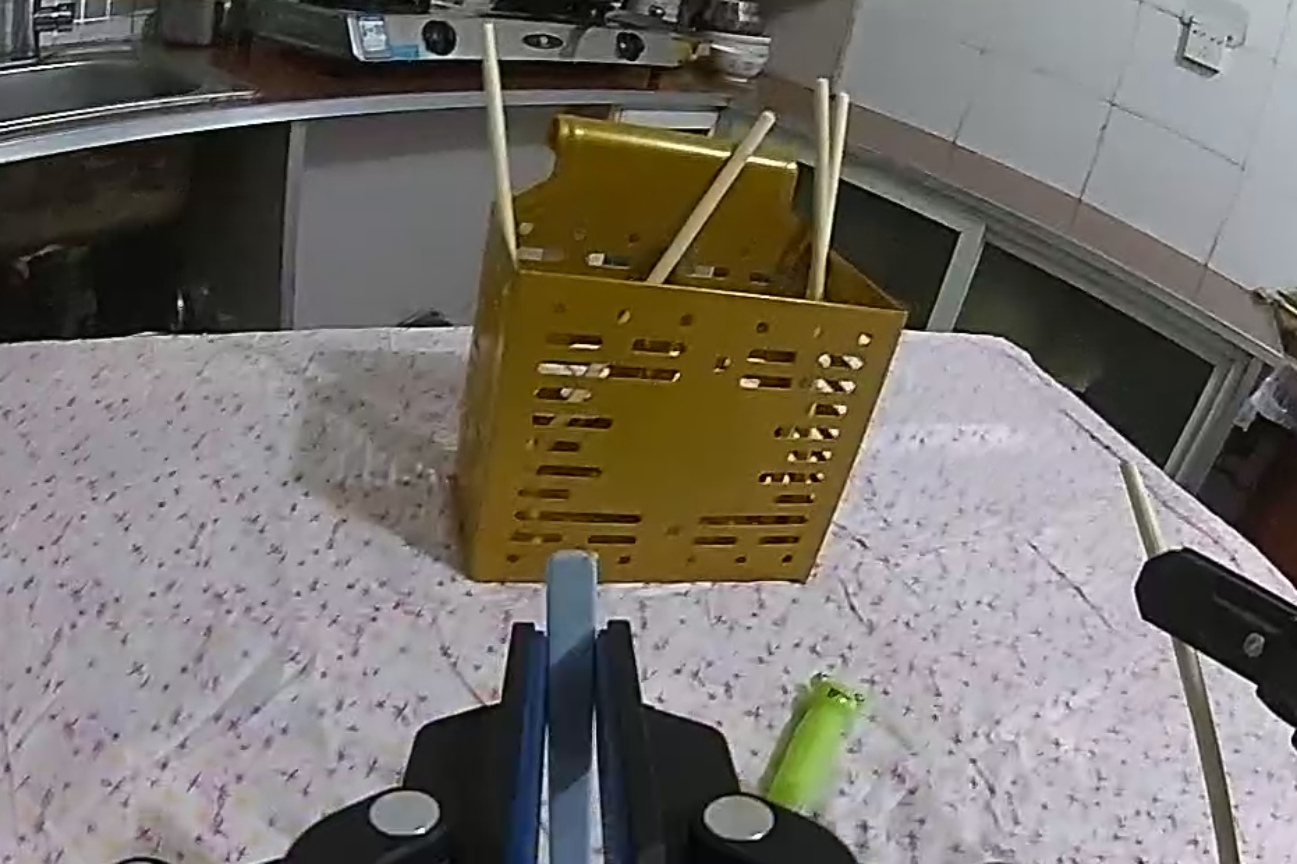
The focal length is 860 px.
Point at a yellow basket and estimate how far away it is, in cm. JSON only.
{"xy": [680, 428], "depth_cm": 31.4}
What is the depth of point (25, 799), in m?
0.206
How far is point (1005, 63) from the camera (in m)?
1.626
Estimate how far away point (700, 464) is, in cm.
32.5
